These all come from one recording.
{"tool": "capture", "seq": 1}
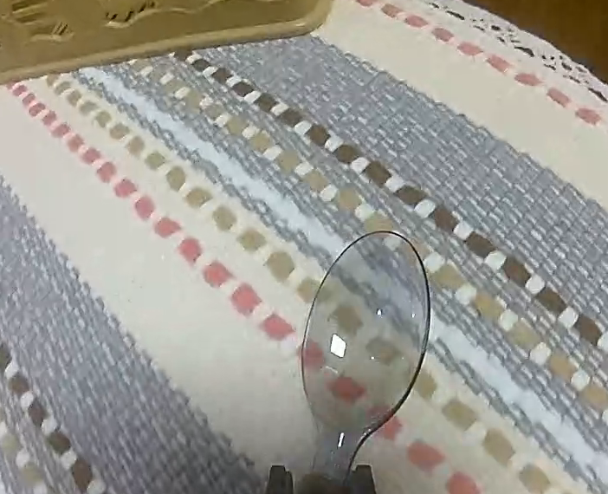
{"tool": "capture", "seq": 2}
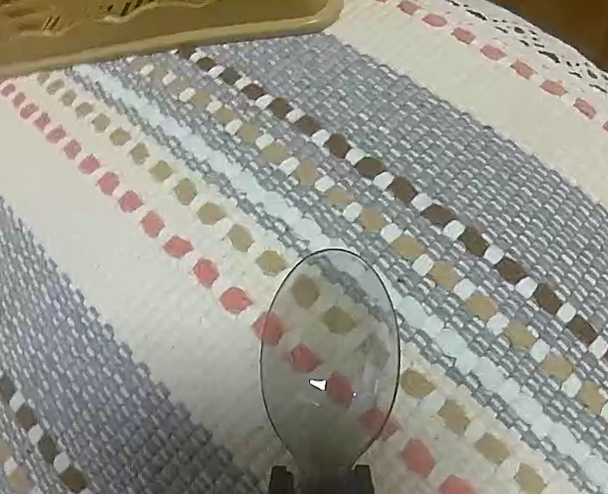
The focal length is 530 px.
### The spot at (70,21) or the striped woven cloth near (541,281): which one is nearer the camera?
the striped woven cloth near (541,281)

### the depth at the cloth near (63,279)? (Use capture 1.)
16.5 centimeters

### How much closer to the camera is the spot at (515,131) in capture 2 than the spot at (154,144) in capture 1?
2.7 centimeters

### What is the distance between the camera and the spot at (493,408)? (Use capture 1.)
12.5 centimeters

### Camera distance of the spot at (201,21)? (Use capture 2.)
18.8 centimeters

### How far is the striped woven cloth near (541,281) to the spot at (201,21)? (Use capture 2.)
15.0 centimeters

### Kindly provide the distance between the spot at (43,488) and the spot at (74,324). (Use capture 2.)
5.0 centimeters

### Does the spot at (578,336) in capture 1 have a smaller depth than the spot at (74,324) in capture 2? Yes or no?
yes

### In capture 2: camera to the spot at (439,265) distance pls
14.3 centimeters

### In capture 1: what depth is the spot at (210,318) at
14.9 centimeters

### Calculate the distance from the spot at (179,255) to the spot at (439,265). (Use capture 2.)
7.4 centimeters

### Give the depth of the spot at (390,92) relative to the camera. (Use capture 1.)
18.0 centimeters

